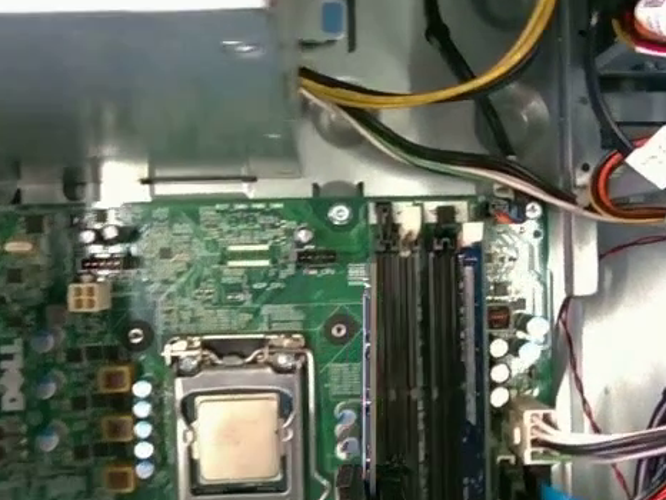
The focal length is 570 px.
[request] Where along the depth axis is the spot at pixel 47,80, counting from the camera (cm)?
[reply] That's 9.8 cm.
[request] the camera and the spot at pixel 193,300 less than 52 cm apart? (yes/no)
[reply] yes
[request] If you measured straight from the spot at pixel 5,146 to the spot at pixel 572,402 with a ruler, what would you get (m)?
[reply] I get 0.217 m.
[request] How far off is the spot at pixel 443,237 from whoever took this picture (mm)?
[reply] The spot at pixel 443,237 sits about 201 mm away.
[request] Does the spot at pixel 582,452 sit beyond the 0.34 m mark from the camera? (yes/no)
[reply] no
